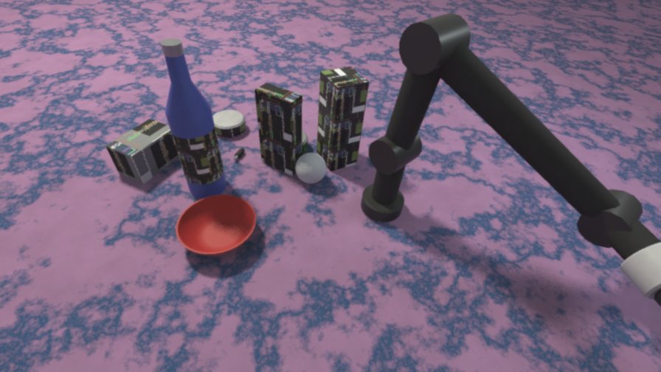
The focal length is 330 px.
**closer one? the box at (341, 116) / the bottle at (192, 126)**
The bottle

**Tell me how far into the scene the spot at pixel (36, 100) sits, measured from the camera.**
Approx. 90.4 cm

**Of the two, the can at (229, 123) and the bowl at (216, 224), which one is farther back?**
The can

**How far off is the spot at pixel (151, 140) from whoever took this picture?**
Approx. 69.1 cm

**Which sits further from the lens, the spot at pixel (401, 330) or the spot at pixel (165, 129)?**
The spot at pixel (165, 129)

**How far is the spot at pixel (620, 83) from me, looking through this camera?**
Approx. 124.0 cm

